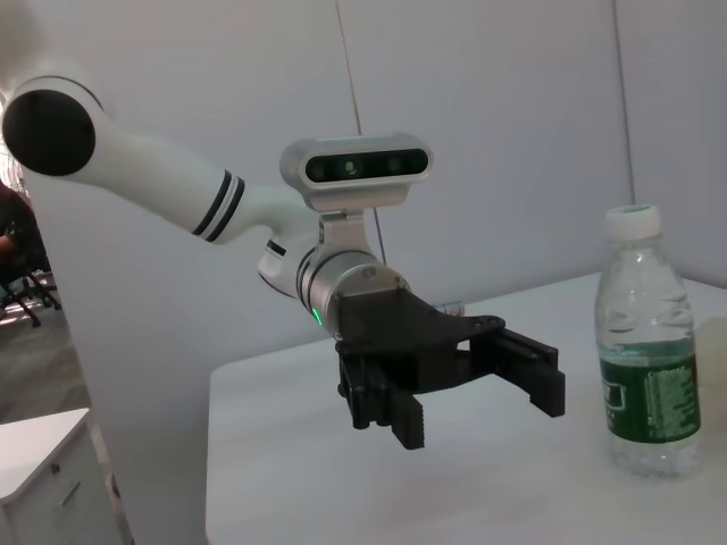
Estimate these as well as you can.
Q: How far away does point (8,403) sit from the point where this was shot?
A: around 293.8 centimeters
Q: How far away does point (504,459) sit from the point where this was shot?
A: around 51.3 centimeters
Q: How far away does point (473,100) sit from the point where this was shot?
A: around 88.9 centimeters
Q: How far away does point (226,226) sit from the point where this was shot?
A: around 48.8 centimeters
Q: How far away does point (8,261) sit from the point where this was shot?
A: around 446.0 centimeters
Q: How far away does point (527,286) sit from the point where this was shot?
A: around 95.8 centimeters
